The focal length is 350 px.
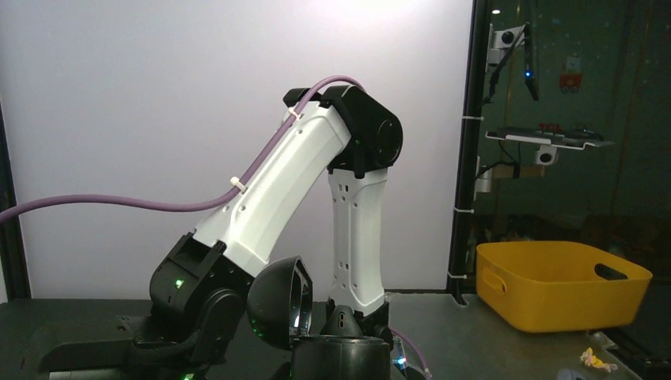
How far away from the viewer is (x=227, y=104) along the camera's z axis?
73.7cm

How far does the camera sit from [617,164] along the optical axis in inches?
92.03

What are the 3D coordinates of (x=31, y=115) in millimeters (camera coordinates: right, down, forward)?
(-649, -162, 719)

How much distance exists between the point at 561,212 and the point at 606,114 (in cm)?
70.7

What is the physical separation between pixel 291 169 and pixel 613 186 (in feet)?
9.288

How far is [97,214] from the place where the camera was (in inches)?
30.26

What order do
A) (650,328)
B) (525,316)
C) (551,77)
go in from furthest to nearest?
1. (551,77)
2. (650,328)
3. (525,316)

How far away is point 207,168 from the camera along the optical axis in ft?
2.496

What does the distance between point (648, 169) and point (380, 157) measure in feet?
9.401

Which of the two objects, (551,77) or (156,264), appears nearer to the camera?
(156,264)

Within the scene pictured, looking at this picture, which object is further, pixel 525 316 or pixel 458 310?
pixel 458 310

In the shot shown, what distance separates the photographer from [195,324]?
261mm

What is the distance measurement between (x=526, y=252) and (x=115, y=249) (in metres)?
0.978

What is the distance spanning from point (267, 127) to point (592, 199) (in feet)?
8.344

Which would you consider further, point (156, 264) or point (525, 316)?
point (156, 264)

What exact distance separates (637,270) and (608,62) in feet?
6.877

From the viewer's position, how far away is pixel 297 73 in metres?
0.731

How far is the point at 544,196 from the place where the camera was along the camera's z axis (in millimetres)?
2382

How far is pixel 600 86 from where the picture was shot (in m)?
2.221

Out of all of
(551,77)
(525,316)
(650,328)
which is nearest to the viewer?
(525,316)

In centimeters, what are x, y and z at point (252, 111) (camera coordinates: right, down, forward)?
(-18.5, -17.6, 74.3)

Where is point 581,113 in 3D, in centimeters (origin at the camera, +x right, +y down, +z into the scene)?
(161.2, -52.4, 225.5)

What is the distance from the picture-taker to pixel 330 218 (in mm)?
795
